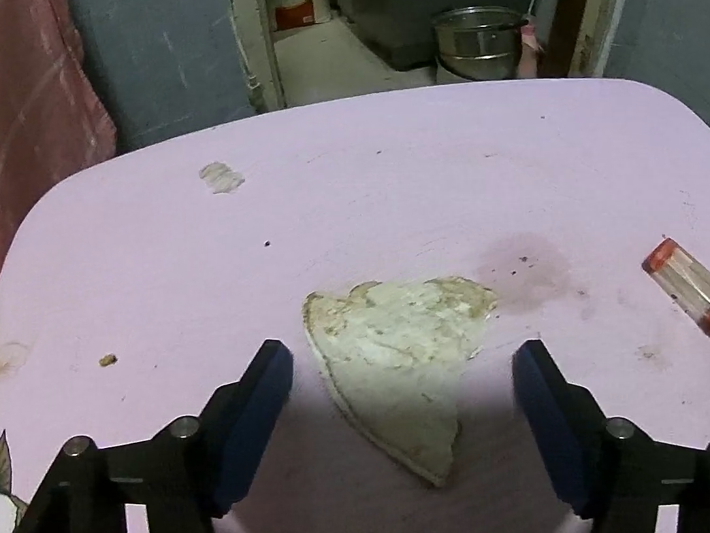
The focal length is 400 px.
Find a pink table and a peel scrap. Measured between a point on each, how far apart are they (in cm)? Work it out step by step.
Pink table: pixel (398, 142), depth ≈ 17.6 cm
Peel scrap: pixel (398, 358), depth ≈ 11.8 cm
Gap in the image plane ≈ 8.0 cm
Depth gap = 17.6 - 11.8 = 5.8 cm
Straight-line distance = √(gap in the image plane² + depth gap²) = √(8.0² + 5.8²) = 9.9 cm
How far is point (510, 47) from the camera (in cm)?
83.8
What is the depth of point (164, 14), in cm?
41.7
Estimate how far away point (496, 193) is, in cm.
15.9
